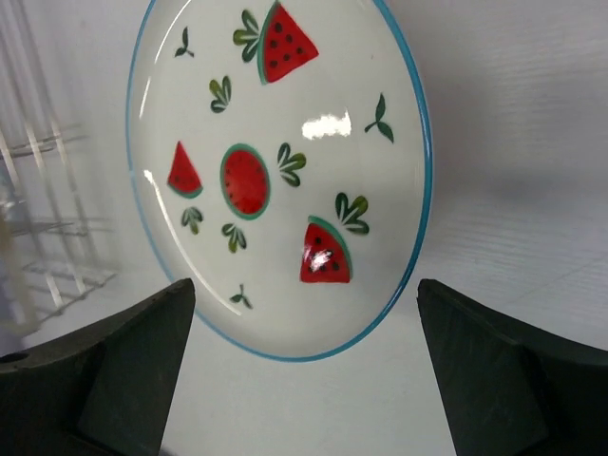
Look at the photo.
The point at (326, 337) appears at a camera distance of 18.6 centimetres.
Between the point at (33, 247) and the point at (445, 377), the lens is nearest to the point at (445, 377).
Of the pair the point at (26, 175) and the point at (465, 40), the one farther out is the point at (26, 175).
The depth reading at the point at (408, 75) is 13.3 centimetres.
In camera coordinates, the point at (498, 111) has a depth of 19.3 centimetres.
